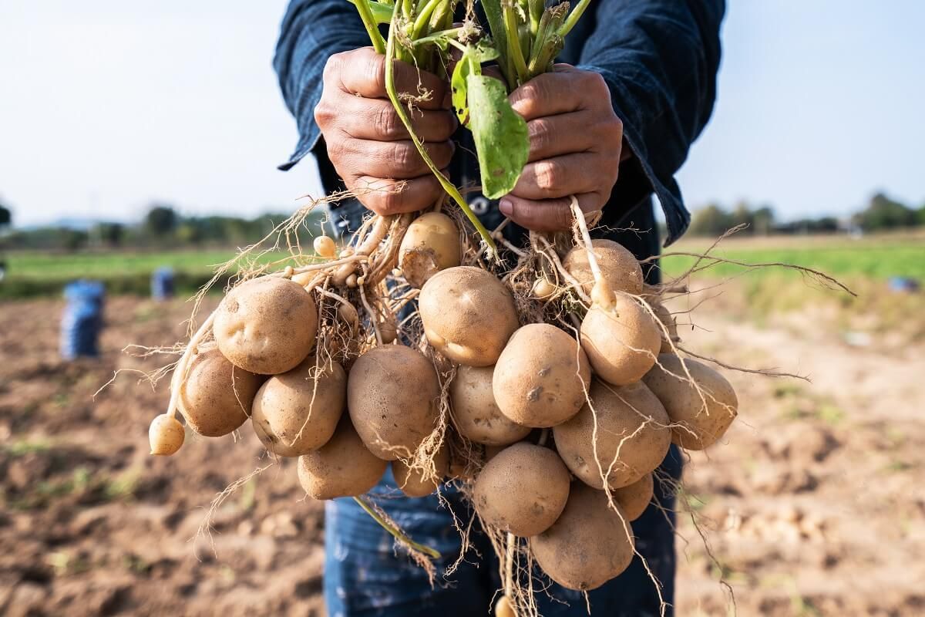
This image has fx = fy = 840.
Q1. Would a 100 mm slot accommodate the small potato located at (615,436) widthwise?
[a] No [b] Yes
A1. b

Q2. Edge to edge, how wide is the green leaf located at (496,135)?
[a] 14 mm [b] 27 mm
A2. b

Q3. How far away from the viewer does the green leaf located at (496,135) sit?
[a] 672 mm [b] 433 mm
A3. b

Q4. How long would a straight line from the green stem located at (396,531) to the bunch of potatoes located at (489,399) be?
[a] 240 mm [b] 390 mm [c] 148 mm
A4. c

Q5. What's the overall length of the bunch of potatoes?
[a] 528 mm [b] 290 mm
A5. b

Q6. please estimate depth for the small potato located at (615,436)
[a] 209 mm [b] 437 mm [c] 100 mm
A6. b

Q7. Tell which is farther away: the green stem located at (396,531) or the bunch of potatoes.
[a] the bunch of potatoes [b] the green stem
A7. b

